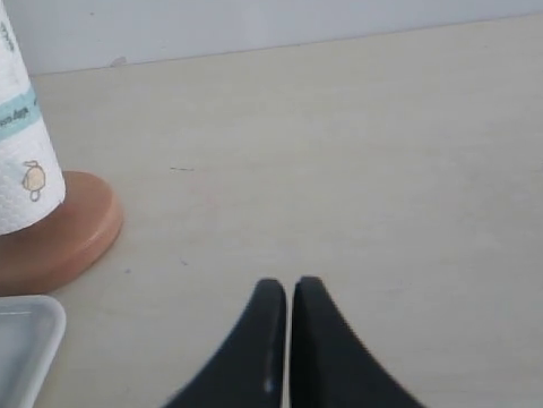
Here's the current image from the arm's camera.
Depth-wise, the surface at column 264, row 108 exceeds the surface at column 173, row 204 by 100 millimetres.
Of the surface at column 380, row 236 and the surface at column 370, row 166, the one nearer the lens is the surface at column 380, row 236.
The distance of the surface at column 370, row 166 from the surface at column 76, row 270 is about 232 millimetres.
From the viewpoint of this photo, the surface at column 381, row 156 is 451 millimetres away.
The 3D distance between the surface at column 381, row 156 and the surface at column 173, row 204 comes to 172 millimetres.
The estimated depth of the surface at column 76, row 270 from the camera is 396 millimetres.
